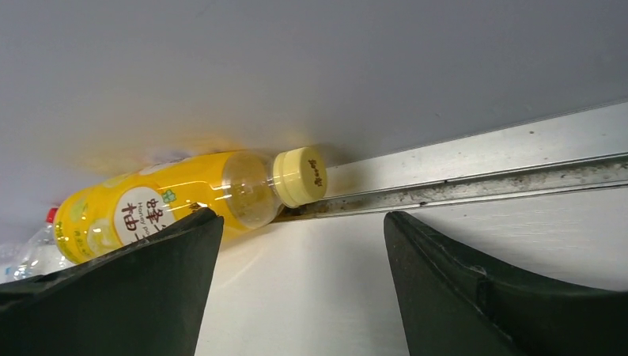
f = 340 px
**Find the distance between the surface at [189, 195] and the camera. Use m. Return JSON.**
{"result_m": 0.20}

**0.032 m — is the surface at [102, 342] closer than that to the camera? Return JSON.**
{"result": false}

**Looking at this photo, is the surface at [524, 159] farther from the camera than the surface at [599, 286]? Return JSON.**
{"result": true}

**How far is the surface at [472, 4] from me, looking through this camera (m)? Return JSON.**
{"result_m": 0.10}

**What's the camera depth reading for the surface at [72, 47] (m)? Return JSON.**
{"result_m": 0.13}

**Tell me the distance from the camera to the surface at [521, 248]. Use m. Return JSON.**
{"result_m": 0.12}

**how far the surface at [189, 195] from the surface at [102, 342]
Use m. Return JSON.**
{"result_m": 0.14}

